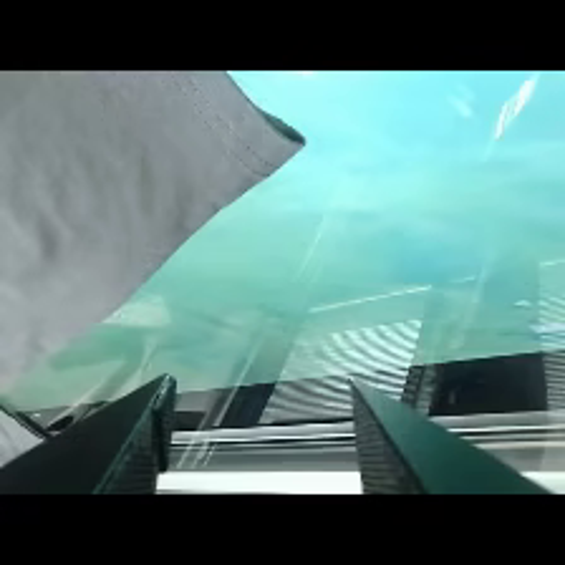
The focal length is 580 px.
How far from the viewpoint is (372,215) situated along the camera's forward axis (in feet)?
0.821

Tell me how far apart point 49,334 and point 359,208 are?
0.768 feet

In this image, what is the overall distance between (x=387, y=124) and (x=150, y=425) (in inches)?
5.68

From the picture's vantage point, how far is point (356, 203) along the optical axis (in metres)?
0.248

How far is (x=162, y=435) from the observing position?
0.181 m

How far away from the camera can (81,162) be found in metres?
0.271

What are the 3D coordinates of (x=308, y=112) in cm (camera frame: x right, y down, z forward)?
(2.5, -8.0, 22.8)

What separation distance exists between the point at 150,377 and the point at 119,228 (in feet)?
0.414

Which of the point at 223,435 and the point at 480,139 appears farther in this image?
the point at 223,435

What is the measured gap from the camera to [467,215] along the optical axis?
237 mm

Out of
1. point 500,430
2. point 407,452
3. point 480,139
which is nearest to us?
point 407,452

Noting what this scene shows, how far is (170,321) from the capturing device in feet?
1.115

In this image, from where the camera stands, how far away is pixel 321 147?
0.236 m

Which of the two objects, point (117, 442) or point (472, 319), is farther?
point (472, 319)

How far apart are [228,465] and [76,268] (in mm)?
193

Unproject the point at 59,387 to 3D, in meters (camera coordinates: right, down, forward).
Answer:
(-0.139, 0.055, 0.435)

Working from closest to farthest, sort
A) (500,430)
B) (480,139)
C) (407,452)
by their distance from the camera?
(407,452)
(480,139)
(500,430)

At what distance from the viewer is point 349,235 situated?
26.1cm

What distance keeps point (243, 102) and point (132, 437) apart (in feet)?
0.466

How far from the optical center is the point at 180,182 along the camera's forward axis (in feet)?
0.865

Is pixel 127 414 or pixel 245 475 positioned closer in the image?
pixel 127 414

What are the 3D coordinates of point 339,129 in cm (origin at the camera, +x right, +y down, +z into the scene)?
(3.7, -7.3, 22.9)

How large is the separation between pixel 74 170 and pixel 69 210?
0.026m
